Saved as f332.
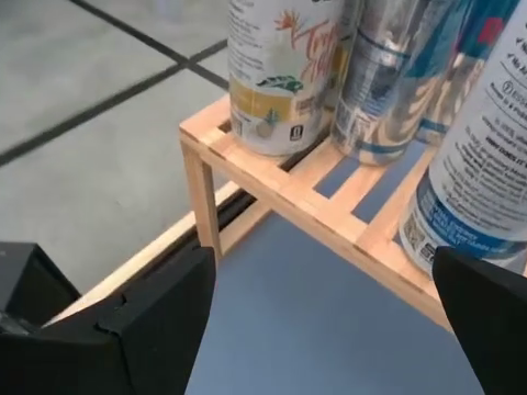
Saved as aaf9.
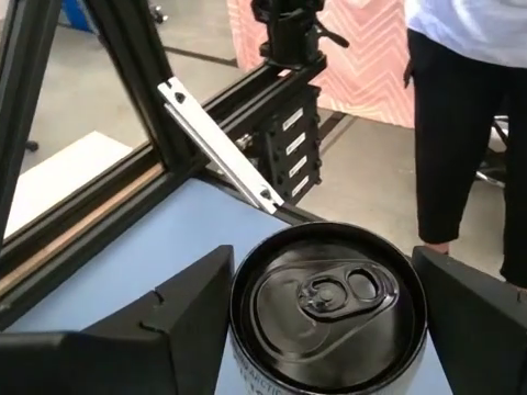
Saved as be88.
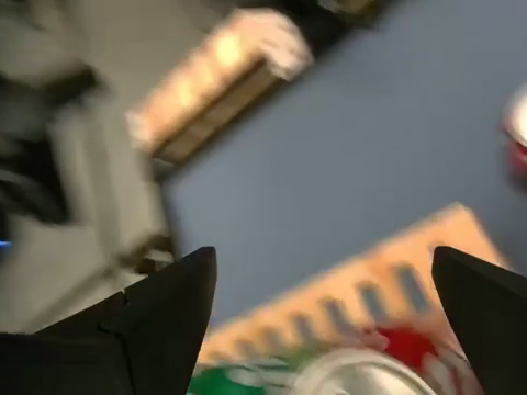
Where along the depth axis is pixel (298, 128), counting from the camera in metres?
From the lens, pixel (298, 128) is about 0.49 meters away.
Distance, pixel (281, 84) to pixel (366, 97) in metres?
From pixel (281, 84) to pixel (366, 97) it is 0.13 meters.
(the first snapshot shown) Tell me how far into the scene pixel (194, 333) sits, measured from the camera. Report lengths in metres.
Pixel (194, 333) lies at roughly 0.09 meters from the camera.
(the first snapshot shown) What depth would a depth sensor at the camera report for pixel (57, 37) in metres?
The depth of pixel (57, 37) is 2.15 meters.
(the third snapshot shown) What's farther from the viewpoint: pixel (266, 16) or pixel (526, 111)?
When pixel (266, 16) and pixel (526, 111) are compared by camera distance, the farther is pixel (266, 16).
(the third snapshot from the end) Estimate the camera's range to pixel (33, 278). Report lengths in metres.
In camera coordinates, pixel (33, 278) has a depth of 0.69 meters.
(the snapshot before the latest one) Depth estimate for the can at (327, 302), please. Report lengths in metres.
Looking through the camera, the can at (327, 302) is about 0.09 meters away.
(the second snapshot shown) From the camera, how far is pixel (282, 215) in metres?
Judging by eye, pixel (282, 215) is 0.33 meters from the camera.
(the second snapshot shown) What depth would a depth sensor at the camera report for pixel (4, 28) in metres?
Pixel (4, 28) is at a depth of 0.25 meters.
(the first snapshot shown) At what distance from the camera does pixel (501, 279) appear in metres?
Judging by eye, pixel (501, 279) is 0.08 meters from the camera.
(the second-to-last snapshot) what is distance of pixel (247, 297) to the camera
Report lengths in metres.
Pixel (247, 297) lies at roughly 0.10 meters from the camera.
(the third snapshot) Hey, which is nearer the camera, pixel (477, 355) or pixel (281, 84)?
Looking at pixel (477, 355) and pixel (281, 84), the camera sits closer to pixel (477, 355).
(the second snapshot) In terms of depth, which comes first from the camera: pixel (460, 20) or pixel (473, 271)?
Checking pixel (460, 20) against pixel (473, 271), the one with less depth is pixel (473, 271).
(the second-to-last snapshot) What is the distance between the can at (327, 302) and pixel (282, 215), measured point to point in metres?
The direct distance between the can at (327, 302) and pixel (282, 215) works out to 0.24 meters.
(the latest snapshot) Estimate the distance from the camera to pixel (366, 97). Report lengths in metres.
The distance from the camera to pixel (366, 97) comes out to 0.44 meters.
